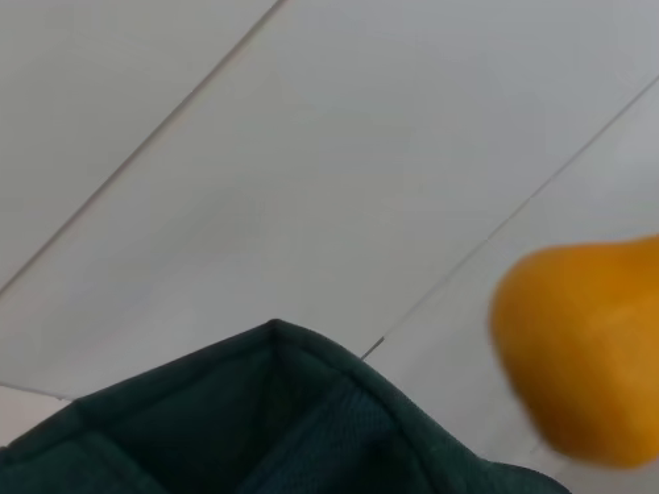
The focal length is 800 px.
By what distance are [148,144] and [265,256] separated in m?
0.144

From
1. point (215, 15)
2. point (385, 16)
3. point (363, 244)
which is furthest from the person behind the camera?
point (363, 244)

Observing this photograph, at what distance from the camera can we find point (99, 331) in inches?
19.05

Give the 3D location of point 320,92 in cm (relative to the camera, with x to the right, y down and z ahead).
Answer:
(-0.5, -8.7, 45.2)

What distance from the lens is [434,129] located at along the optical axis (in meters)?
0.541

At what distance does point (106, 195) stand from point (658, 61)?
18.48 inches

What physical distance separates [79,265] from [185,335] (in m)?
0.119

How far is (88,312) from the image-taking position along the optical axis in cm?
46.6

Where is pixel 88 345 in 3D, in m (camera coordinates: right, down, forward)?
(-0.147, 0.060, 0.487)

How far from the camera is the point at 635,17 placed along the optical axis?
0.594 m

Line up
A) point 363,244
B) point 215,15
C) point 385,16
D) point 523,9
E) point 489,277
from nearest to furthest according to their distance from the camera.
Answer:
point 215,15 < point 385,16 < point 523,9 < point 363,244 < point 489,277

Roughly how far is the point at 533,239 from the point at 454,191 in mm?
174

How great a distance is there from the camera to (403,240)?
2.026 ft

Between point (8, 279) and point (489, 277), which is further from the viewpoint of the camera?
point (489, 277)

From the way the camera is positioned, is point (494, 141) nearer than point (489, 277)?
Yes

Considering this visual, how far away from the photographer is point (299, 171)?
0.488 meters

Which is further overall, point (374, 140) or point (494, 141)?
point (494, 141)

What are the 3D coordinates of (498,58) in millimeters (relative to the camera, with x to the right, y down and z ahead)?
(110, -123, 531)

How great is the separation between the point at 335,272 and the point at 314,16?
0.225 m

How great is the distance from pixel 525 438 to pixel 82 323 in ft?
2.992

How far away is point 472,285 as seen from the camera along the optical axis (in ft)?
2.444

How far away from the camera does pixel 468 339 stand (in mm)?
831

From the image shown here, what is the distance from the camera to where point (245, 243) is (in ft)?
1.658
